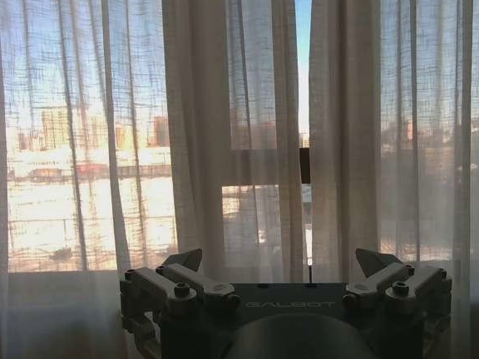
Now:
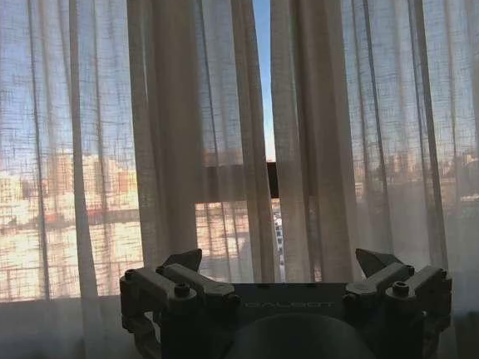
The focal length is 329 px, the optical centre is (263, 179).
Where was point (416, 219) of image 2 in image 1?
[442, 213]
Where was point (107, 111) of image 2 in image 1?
[140, 93]
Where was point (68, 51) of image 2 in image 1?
[98, 27]
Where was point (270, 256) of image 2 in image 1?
[300, 240]
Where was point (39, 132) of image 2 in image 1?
[72, 113]
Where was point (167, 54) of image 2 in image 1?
[204, 37]
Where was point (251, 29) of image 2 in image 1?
[291, 13]
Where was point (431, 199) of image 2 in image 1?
[458, 194]
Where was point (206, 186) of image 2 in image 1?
[240, 171]
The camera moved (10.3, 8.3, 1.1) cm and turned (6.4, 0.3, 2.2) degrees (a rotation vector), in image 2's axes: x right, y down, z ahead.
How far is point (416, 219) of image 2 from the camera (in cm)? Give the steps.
Same point in image 1: (442, 213)
Lens distortion: small
With the camera's turn undone = (442, 213) rotated by (-6.4, -0.3, -2.2) degrees = (445, 244)
Parallax in x = 445 - 416 = 29 px
Pixels from centre = 445 - 263 = 182 px
Depth = (focal length * move right - pixels from centre * move ahead) / parallax = (329 * 10.3 - 182 * 1.1) / 29 = (3388.7 - 200.2) / 29 = 3188.5 / 29 = 109.9 cm
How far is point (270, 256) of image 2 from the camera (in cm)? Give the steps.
Same point in image 1: (300, 240)
Lens distortion: small
With the camera's turn undone = (300, 240) rotated by (-6.4, -0.3, -2.2) degrees = (302, 277)
Parallax in x = 302 - 270 = 32 px
Pixels from centre = 302 - 263 = 39 px
Depth = (focal length * move right - pixels from centre * move ahead) / parallax = (329 * 10.3 - 39 * 1.1) / 32 = (3388.7 - 42.9) / 32 = 3345.8 / 32 = 104.6 cm
